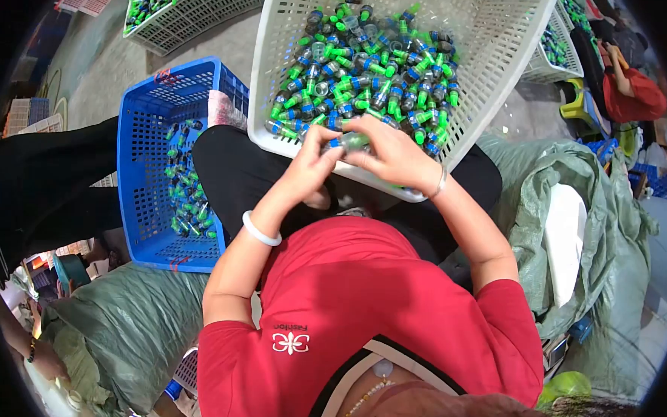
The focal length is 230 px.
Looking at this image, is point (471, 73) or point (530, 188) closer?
point (530, 188)

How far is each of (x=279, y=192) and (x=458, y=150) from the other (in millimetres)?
343

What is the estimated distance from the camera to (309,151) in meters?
0.32

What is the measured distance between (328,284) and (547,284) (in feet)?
1.61

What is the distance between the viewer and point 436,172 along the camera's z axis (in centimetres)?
30.7

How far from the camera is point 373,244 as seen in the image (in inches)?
14.48

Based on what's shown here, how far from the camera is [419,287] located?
0.25 meters

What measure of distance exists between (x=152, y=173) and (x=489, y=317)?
1.05m

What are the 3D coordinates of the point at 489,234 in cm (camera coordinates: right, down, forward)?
(25.1, 4.0, 31.3)

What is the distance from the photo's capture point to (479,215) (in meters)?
0.32

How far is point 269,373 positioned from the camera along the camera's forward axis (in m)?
0.17

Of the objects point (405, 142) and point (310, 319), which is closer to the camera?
point (310, 319)

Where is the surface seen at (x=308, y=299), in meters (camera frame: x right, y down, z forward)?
(-0.029, 0.104, 0.253)

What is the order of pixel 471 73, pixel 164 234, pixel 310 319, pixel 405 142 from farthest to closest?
pixel 164 234
pixel 471 73
pixel 405 142
pixel 310 319

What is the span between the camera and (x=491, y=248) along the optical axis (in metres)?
0.31

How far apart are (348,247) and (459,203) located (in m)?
0.19

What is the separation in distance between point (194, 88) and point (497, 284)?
1004 millimetres

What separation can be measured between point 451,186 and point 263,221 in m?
0.28

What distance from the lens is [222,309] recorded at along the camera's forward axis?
30.3cm

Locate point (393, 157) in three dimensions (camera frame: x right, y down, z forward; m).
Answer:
(0.080, -0.070, 0.304)

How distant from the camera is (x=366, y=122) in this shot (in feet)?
1.01

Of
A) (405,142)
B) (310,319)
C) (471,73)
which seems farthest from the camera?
(471,73)

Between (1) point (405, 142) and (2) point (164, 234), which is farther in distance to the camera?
(2) point (164, 234)
